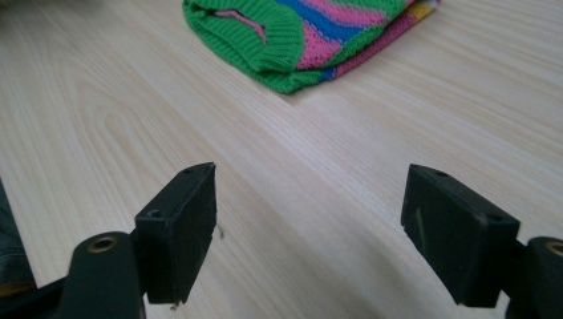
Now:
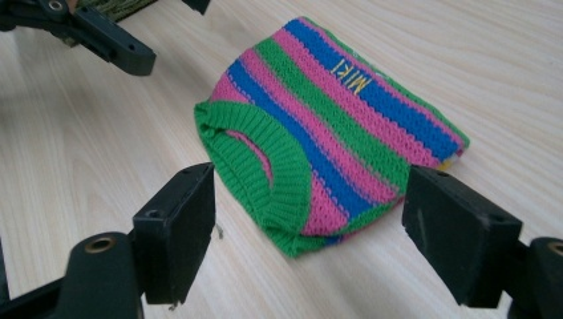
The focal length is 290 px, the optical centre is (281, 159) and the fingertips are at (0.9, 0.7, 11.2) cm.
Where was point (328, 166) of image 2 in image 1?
[318, 15]
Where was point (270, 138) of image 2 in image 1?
[261, 8]
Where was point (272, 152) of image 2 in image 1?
[264, 18]
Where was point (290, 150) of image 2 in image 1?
[280, 12]
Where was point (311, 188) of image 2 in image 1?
[303, 32]
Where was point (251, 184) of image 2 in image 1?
[244, 46]
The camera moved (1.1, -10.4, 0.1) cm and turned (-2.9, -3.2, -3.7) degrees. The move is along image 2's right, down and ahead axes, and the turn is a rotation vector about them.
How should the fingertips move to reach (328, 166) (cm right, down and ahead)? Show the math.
Same point in image 1: (318, 15)
Lens distortion: small
Without the rotation = (318, 15) rotated by (2.9, 3.2, 3.7) degrees = (346, -2)
Disparity in y = -2 - 166 = -168 px
Pixels from centre = -2 - 159 = -161 px
Depth = (focal length * move down - pixels from centre * move ahead) / disparity = (290 * (-10.4) - (-161) * 0.1) / (-168) = (-3016 - (-16.1)) / (-168) = -2999.9 / (-168) = 17.9 cm
Right of the camera = (x - centre x) * depth / focal length = (328 - 281) * 17.9 / 290 = 2.9 cm
Down from the camera = (y - centre y) * depth / focal length = (166 - 159) * 17.9 / 290 = 0.4 cm
From the fingertips = (right, down, depth) - fingertips = (2.9, 0.4, 17.9) - (0.9, 0.7, 11.2) = (2.0, -0.3, 6.7) cm
Would closing now pinch that exact spot? no
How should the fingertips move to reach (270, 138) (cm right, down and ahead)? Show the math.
Same point in image 1: (261, 8)
Lens distortion: small
Without the rotation = (261, 8) rotated by (2.9, 3.2, 3.7) degrees = (287, -11)
Disparity in y = -11 - 138 = -149 px
Pixels from centre = -11 - 159 = -170 px
Depth = (focal length * move down - pixels from centre * move ahead) / disparity = (290 * (-10.4) - (-170) * 0.1) / (-149) = (-3016 - (-17)) / (-149) = -2999 / (-149) = 20.1 cm
Right of the camera = (x - centre x) * depth / focal length = (270 - 281) * 20.1 / 290 = -0.8 cm
Down from the camera = (y - centre y) * depth / focal length = (138 - 159) * 20.1 / 290 = -1.5 cm
From the fingertips = (right, down, depth) - fingertips = (-0.8, -1.5, 20.1) - (0.9, 0.7, 11.2) = (-1.7, -2.2, 8.9) cm
Would closing now pinch that exact spot? no
